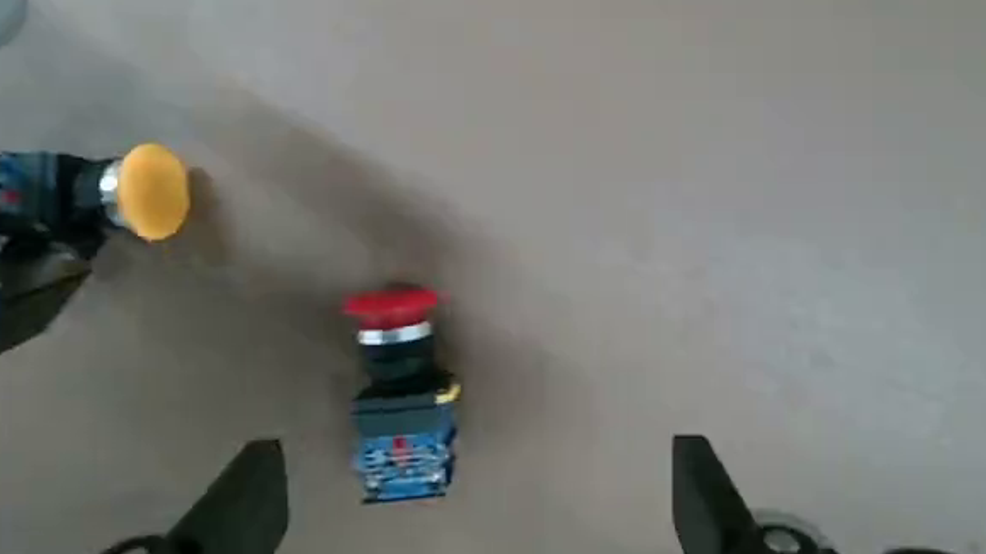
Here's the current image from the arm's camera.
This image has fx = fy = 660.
In order to align with the red-capped bottle at (395,388), should the arm translate left or right?
a) right b) left
-> b) left
Along the approach direction, how far must the gripper still advance to reach the red-capped bottle at (395,388)?
a) 9.5 cm b) 5.8 cm
-> a) 9.5 cm
